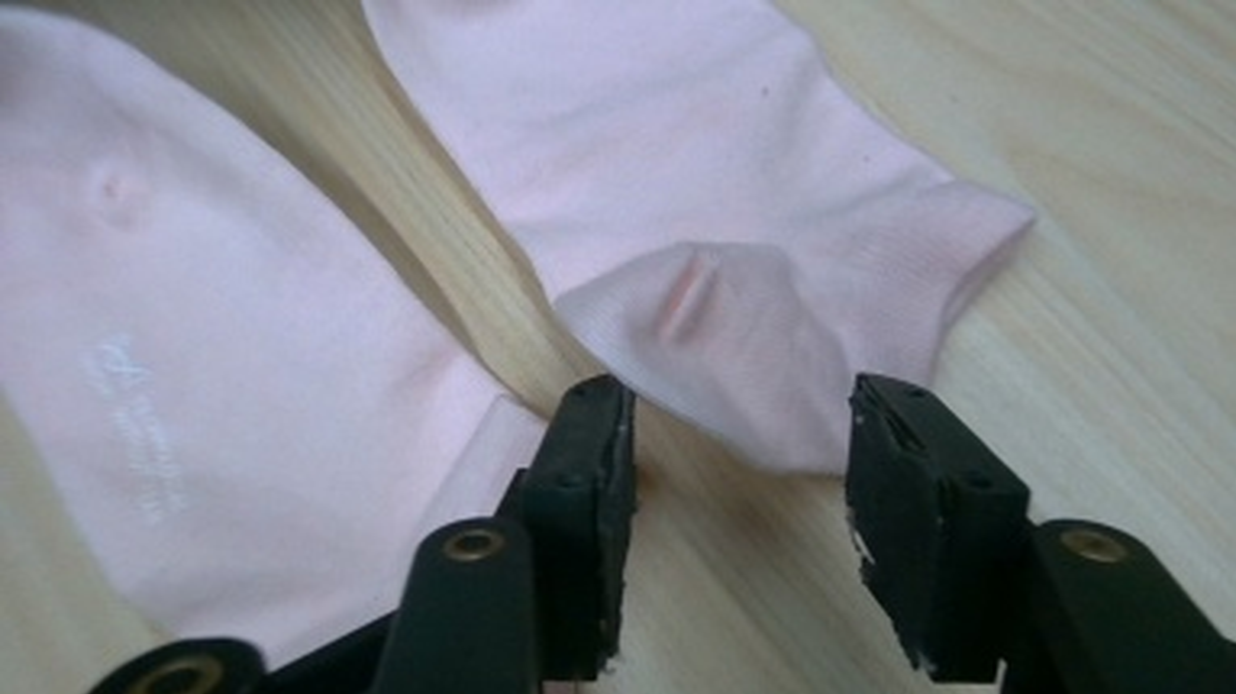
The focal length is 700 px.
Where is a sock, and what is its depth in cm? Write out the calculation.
Location: (272, 427)
Edges: (44, 457), (315, 194)
Span in the image = √((315 − 44)² + (457 − 194)²) = 378 px
True span ≈ 7.7 cm
Distance = focal length × true span ÷ span in the image = 700 × 7.7 ÷ 378 = 14.3 cm
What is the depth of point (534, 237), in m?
0.151
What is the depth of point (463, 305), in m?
0.151
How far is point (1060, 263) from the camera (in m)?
0.144
